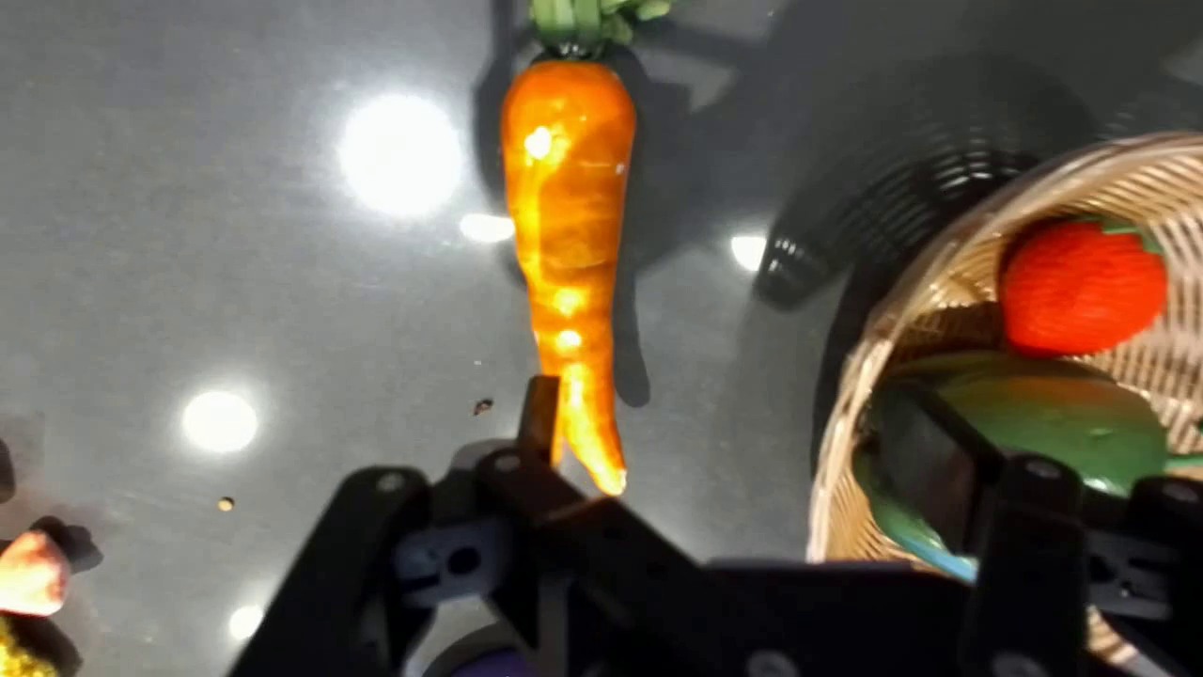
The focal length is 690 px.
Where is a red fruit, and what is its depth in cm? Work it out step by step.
Location: (1081, 288)
Opposite edges: (1082, 219), (1082, 354)
Span in the image = 354 − 219 = 135 px
True span ≈ 4.4 cm
Distance = focal length × true span / span in the image = 690 × 4.4 / 135 = 22.5 cm
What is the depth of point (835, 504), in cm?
25.4
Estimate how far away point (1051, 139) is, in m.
0.25
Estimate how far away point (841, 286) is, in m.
0.27
